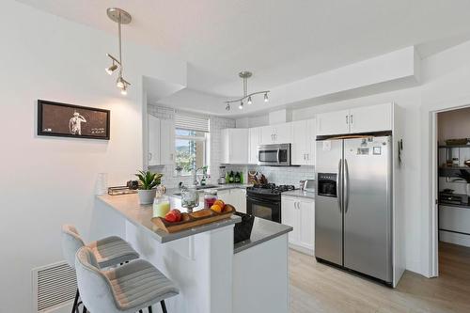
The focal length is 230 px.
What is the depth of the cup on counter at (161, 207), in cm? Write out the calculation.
Edges: (162, 195), (162, 217)
True size ≈ 13.9 cm
Size in pixels = 217 − 195 = 22 px
Depth = focal length × true size / size in pixels = 230 × 13.9 / 22 = 145.3 cm
